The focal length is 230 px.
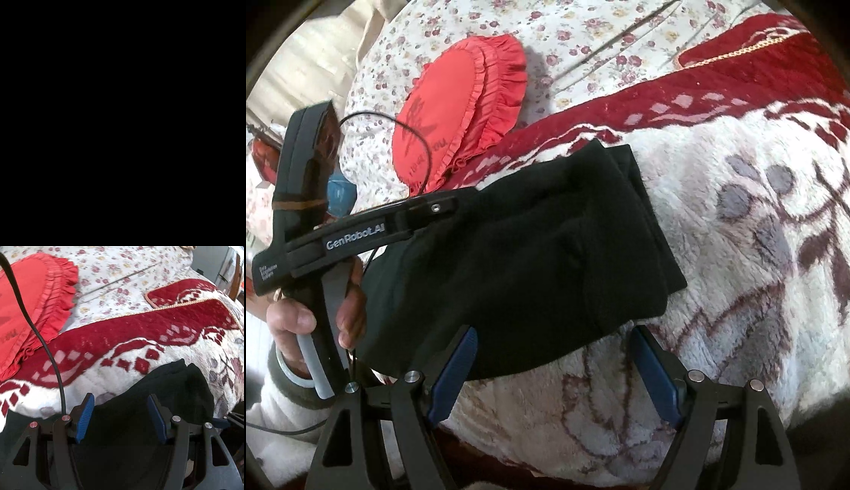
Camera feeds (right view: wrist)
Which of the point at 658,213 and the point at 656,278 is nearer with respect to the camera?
the point at 656,278

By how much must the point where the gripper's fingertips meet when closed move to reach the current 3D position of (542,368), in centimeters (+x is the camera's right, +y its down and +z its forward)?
(-0.5, 2.6, 0.5)

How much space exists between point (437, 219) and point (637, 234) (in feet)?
0.388

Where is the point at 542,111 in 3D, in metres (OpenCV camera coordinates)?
(-0.015, -0.308, 0.384)

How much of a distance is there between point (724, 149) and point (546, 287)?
140 millimetres

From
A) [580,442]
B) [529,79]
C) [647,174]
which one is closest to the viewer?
[580,442]

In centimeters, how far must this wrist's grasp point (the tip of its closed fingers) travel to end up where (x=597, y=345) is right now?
2.7

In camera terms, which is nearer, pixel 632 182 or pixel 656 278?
pixel 656 278

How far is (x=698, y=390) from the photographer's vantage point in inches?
2.32

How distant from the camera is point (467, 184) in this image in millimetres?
288

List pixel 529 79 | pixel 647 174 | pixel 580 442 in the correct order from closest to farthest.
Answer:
pixel 580 442, pixel 647 174, pixel 529 79

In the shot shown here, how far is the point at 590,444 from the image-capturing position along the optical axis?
10.9 cm

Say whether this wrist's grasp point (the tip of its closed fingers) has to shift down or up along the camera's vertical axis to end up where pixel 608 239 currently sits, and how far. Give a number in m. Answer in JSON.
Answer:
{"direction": "up", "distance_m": 0.050}

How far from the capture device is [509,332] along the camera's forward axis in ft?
0.418

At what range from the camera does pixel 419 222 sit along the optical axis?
0.121m

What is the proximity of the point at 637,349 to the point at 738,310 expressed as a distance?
0.054 m

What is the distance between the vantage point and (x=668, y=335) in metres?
0.103

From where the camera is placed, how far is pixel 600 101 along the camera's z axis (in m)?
0.229

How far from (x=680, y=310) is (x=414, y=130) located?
51.0cm

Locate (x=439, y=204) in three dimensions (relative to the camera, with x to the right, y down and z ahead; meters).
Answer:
(-0.069, -0.039, 0.131)

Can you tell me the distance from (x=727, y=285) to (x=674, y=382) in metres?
0.058

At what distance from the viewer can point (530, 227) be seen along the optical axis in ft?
0.450

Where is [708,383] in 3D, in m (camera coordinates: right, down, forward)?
(0.056, 0.041, 0.061)

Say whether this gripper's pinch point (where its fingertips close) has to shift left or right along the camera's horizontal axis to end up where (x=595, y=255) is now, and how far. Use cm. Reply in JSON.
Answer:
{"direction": "right", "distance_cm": 2.0}

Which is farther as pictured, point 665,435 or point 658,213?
point 658,213

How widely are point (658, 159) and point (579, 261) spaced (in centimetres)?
9.7

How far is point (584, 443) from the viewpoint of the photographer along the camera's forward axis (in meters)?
0.111
